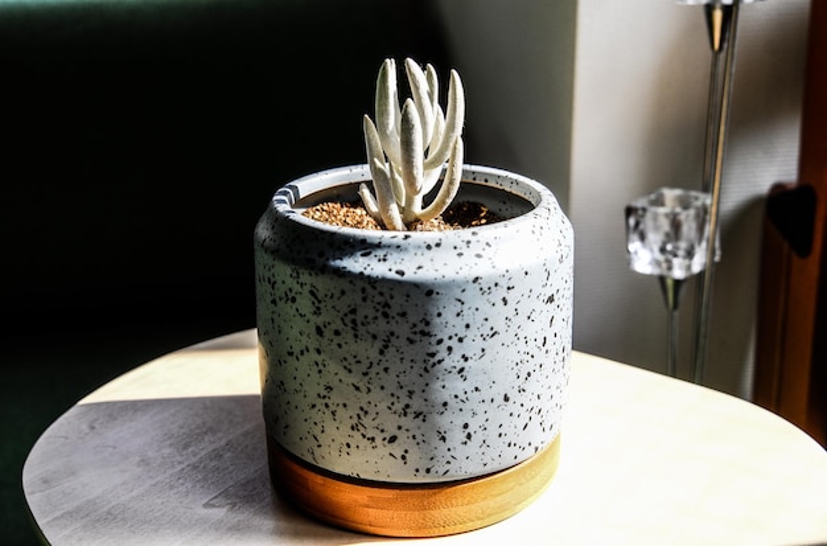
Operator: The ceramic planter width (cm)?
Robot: 14.8
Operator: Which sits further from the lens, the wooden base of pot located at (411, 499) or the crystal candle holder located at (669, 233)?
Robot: crystal candle holder
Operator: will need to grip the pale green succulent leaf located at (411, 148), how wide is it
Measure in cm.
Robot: 1.0
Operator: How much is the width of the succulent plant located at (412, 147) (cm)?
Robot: 4.7
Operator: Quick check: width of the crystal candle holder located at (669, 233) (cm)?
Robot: 6.5
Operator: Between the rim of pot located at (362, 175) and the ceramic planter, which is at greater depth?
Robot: rim of pot
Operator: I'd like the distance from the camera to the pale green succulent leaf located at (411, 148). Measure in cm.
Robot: 66.7
